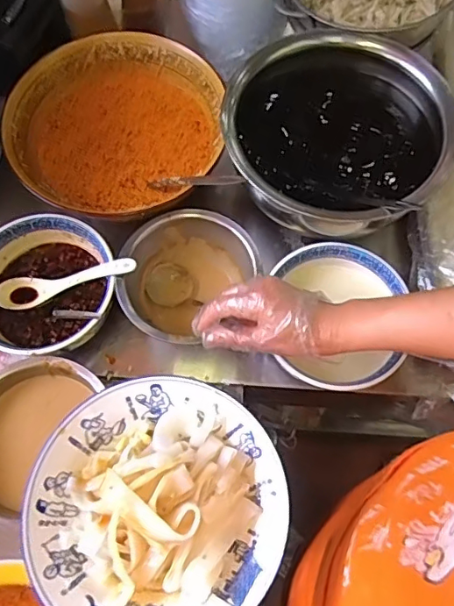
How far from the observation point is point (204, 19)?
0.734 meters

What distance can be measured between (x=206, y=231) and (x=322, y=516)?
937mm

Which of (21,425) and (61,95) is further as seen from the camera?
(61,95)

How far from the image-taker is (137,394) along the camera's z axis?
0.448 m

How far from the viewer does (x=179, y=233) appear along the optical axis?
696 mm

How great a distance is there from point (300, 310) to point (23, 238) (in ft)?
1.248

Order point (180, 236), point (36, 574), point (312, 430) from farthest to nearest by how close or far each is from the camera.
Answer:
point (312, 430)
point (180, 236)
point (36, 574)

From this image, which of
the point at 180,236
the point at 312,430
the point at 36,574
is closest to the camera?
the point at 36,574

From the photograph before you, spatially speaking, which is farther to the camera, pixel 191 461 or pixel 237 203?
pixel 237 203

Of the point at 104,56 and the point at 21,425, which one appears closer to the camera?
the point at 21,425

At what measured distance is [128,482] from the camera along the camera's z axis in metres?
0.403

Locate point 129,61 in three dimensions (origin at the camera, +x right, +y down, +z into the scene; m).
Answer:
(-0.140, -0.346, 0.739)

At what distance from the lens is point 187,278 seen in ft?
2.289

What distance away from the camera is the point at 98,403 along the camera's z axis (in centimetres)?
44.1

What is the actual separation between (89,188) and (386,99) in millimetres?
426

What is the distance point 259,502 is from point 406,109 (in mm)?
551

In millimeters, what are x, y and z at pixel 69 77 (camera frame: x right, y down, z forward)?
(-220, -315, 721)

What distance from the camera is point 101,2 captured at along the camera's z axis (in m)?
0.723

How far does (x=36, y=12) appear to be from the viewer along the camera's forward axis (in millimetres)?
743

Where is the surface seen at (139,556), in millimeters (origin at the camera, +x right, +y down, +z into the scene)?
(-65, 189, 395)

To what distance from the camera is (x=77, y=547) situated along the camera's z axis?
406 millimetres

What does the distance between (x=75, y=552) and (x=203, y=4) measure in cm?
68.9

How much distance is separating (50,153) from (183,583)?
1.833ft
